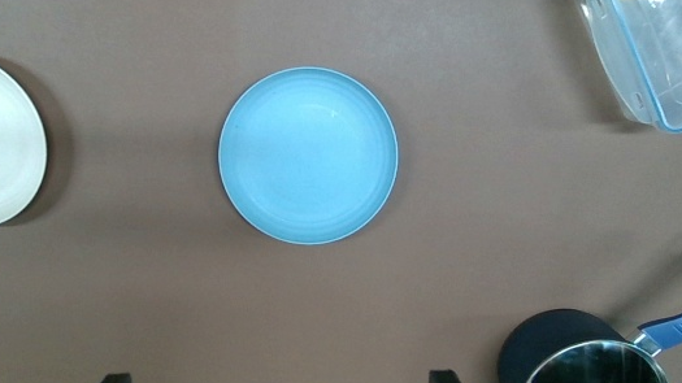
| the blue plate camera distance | 569 mm. |
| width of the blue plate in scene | 201 mm. |
